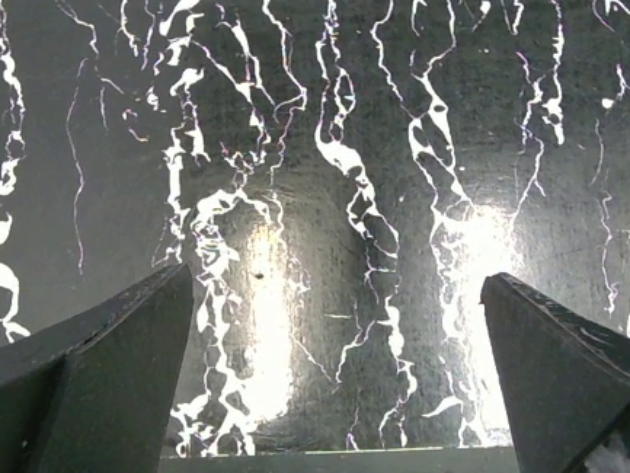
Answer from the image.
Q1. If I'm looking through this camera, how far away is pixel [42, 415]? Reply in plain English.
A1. From the lens, pixel [42, 415] is about 7.6 centimeters away.

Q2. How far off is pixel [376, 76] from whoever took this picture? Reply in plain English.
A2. In this image, the depth of pixel [376, 76] is roughly 32.9 centimeters.

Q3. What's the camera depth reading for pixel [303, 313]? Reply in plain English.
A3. From where the picture was taken, pixel [303, 313] is about 33.9 centimeters away.

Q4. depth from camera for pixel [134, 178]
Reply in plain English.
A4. The distance from the camera to pixel [134, 178] comes out to 34.8 centimeters.

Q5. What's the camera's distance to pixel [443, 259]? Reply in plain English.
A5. The camera depth at pixel [443, 259] is 32.9 centimeters.

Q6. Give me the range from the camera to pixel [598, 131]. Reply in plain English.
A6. From the lens, pixel [598, 131] is about 31.6 centimeters away.

